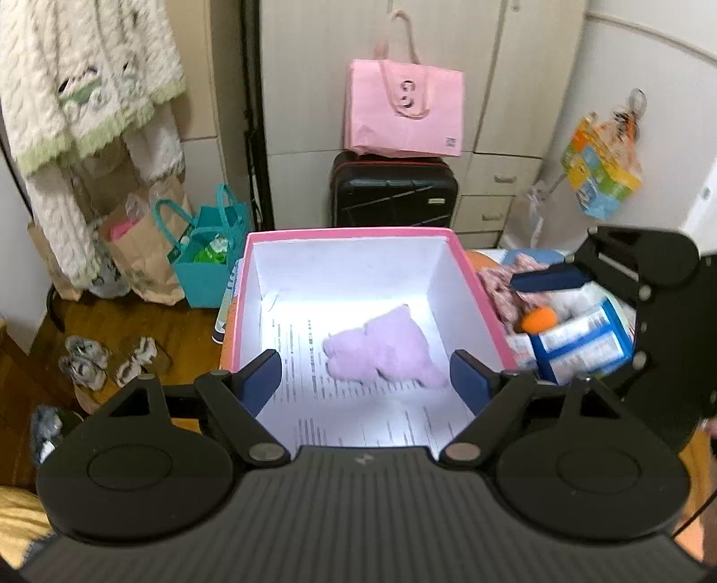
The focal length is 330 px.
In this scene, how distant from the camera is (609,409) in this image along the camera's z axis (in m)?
0.068

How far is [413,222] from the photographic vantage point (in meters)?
0.951

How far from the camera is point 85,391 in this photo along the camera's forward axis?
2.765 feet

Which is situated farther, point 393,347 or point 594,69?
point 594,69

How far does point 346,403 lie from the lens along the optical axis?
0.306 meters

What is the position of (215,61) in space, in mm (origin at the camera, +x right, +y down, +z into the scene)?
(-452, -665, 803)

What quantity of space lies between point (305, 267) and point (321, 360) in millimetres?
98

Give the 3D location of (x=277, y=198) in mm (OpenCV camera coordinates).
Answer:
(-284, -263, 1072)

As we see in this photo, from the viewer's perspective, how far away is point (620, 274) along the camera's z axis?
0.475 feet

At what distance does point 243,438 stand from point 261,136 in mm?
1034

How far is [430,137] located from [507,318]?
63.9 cm

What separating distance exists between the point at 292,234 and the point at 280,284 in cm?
6.8

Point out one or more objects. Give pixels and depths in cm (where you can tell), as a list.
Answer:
- open pink box [350, 233]: 32.0 cm
- orange soft ball [537, 319]: 35.9 cm
- lilac plush toy [385, 352]: 31.4 cm
- pink bag [403, 107]: 80.7 cm
- black suitcase [395, 191]: 87.4 cm
- teal bag [210, 260]

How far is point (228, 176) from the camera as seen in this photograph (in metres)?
1.097

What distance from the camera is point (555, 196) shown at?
1.124 meters

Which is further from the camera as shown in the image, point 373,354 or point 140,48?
point 140,48

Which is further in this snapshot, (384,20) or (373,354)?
(384,20)

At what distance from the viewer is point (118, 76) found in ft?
1.715
